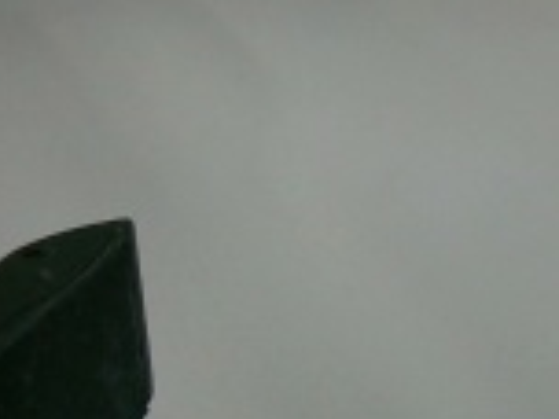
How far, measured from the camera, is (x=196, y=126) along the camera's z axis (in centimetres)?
27.2

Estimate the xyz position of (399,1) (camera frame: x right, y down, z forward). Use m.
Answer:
(0.046, -0.079, 0.301)

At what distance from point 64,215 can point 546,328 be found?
144mm

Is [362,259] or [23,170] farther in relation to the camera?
[23,170]

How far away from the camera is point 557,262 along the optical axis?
207 mm

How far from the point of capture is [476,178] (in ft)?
0.764

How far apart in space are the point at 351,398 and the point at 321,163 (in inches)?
3.24

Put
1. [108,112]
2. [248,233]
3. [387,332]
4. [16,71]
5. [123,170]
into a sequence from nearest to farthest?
[387,332]
[248,233]
[123,170]
[108,112]
[16,71]

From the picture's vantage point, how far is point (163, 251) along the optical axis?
0.237 metres

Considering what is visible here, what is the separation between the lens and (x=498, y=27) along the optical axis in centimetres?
28.0

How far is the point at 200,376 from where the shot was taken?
206 millimetres

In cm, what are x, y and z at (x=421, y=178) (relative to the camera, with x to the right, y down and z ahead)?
(4.3, -0.9, 23.7)

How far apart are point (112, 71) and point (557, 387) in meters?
0.193

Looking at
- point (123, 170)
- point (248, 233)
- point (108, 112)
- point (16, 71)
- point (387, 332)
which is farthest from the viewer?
point (16, 71)

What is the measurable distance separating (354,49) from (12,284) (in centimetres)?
21.7

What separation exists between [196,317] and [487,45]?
0.139 metres

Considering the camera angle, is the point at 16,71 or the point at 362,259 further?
the point at 16,71

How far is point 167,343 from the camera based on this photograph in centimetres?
21.5

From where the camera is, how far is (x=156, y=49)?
304 mm

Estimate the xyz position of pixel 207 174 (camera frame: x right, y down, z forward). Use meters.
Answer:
(-0.020, -0.011, 0.255)

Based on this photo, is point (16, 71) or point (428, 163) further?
point (16, 71)

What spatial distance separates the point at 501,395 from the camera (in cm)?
18.5

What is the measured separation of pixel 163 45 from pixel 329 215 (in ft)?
0.357
